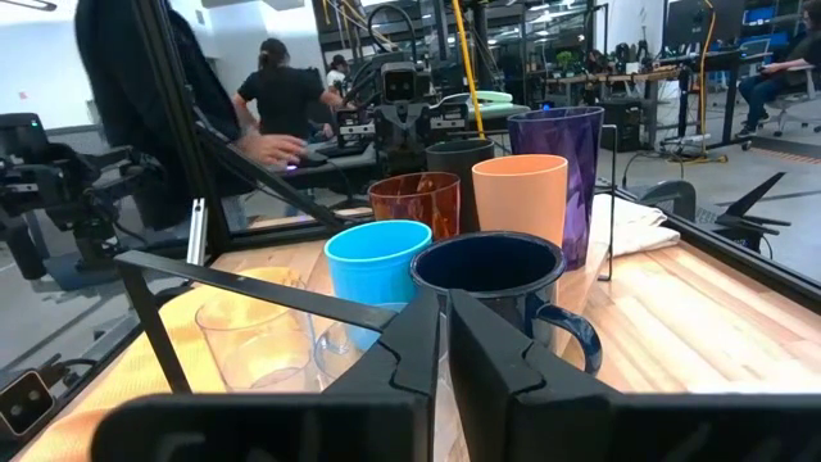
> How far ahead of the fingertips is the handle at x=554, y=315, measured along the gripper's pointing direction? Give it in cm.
10.9 centimetres
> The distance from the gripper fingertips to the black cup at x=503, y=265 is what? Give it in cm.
21.7 centimetres
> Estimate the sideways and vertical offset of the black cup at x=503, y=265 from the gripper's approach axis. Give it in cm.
right 6.3 centimetres, down 7.7 centimetres
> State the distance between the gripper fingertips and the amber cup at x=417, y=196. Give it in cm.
26.0 centimetres
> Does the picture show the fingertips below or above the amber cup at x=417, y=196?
below
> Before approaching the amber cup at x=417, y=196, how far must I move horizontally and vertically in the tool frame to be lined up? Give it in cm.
left 0.1 centimetres, down 4.1 centimetres
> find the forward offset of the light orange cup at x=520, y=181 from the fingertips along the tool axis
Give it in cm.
20.9 centimetres
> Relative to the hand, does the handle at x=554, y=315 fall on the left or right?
right
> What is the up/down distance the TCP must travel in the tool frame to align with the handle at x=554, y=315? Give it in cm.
down 7.0 centimetres
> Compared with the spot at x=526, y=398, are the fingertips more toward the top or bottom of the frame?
top
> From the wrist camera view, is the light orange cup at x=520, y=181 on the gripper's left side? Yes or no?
no
